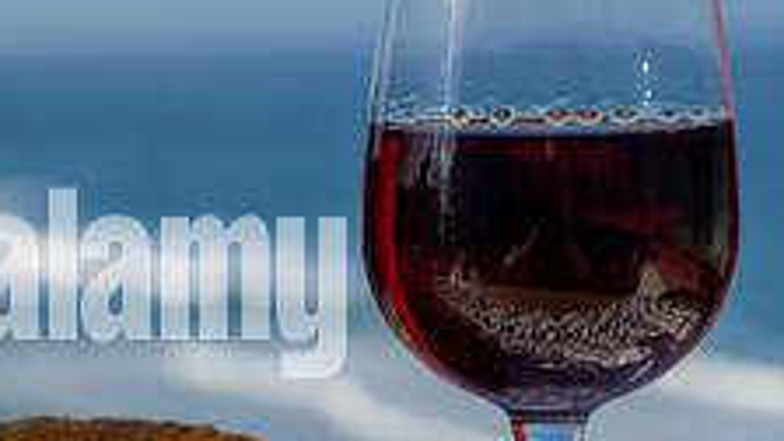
Q: What depth does the camera see the wine glass at? Use inches. Use a full sentence.
A: Seen from the camera, the wine glass lies at a depth of 24.8 in.
Q: How far apart, point to point, are the red port wine at [551, 246] and the wine glass at [547, 201]? Use inches. Reply in plain English.
A: Straight-line distance, the red port wine at [551, 246] to the wine glass at [547, 201]: 0.3 in.
Q: What's the range from the camera to the red port wine at [551, 246]? Use inches. Use a full sentence.
A: The red port wine at [551, 246] lies at roughly 24.8 in from the camera.
Q: If you stretched a string from the spot at pixel [617, 351] straight to the spot at pixel [474, 43], how long would it be? Use inches. Use a full sentence.
A: The spot at pixel [617, 351] and the spot at pixel [474, 43] sit about 2.4 in from each other.
